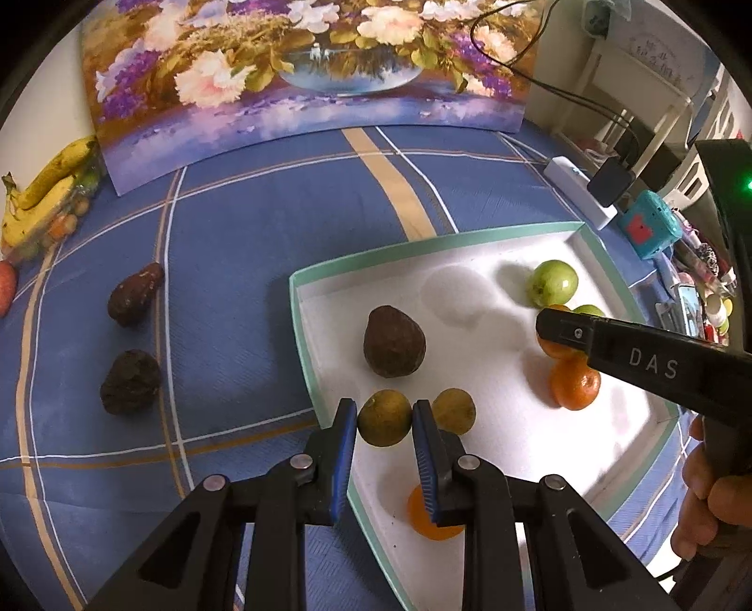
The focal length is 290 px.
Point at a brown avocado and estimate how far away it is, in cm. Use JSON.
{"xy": [394, 340], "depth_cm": 15.3}
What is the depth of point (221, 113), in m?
0.21
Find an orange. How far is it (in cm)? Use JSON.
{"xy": [574, 383], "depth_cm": 15.6}
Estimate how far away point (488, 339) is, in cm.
19.2
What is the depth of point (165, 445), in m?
0.14
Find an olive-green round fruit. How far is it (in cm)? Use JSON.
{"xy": [385, 418], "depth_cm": 11.5}
